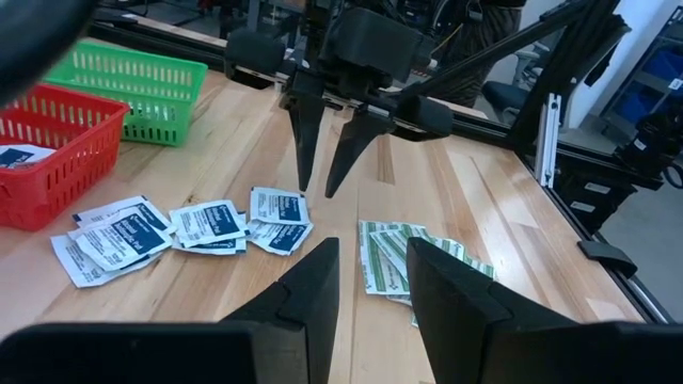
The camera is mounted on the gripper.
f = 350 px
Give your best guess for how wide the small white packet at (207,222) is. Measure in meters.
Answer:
0.045 meters
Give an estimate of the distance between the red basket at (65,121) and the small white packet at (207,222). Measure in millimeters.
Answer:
151 millimeters
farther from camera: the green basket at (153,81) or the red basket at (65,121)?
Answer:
the green basket
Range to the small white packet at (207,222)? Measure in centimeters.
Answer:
27.1 centimeters
